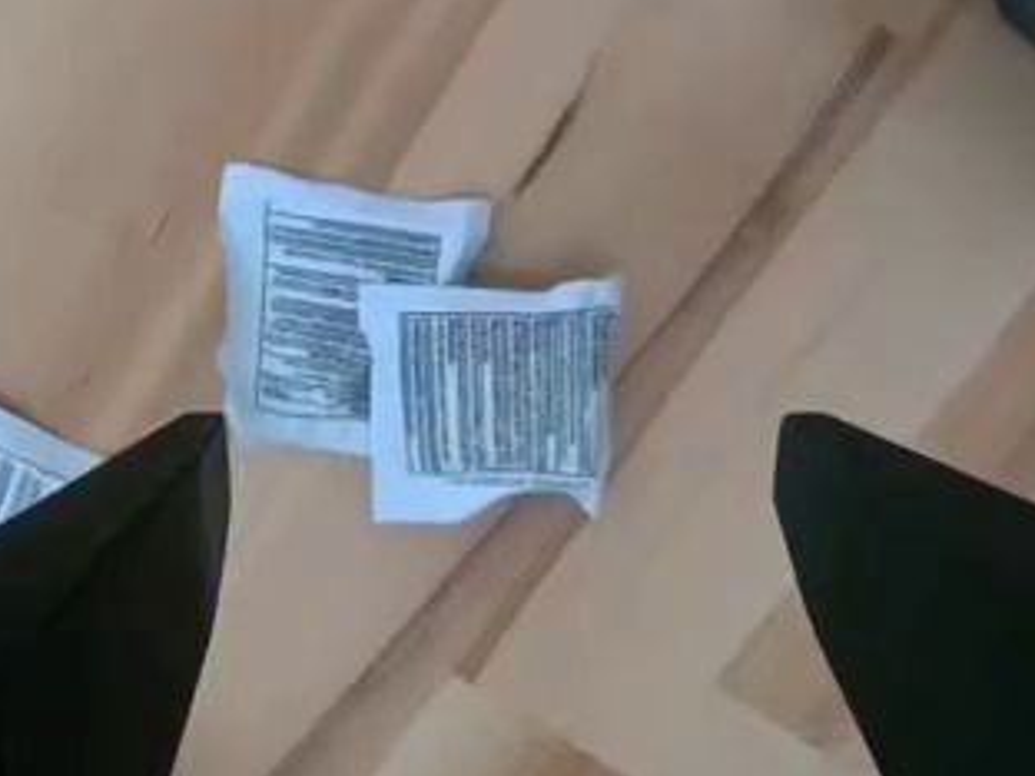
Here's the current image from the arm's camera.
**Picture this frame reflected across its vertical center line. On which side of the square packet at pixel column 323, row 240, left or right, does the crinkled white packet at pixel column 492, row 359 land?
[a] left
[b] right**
a

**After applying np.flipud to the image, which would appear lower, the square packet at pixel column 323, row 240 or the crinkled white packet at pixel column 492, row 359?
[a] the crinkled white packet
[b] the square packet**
b

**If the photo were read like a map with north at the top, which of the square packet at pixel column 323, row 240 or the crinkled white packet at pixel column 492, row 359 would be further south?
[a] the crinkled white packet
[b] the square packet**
a

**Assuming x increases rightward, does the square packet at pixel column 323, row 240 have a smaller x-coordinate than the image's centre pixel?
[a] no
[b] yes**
b

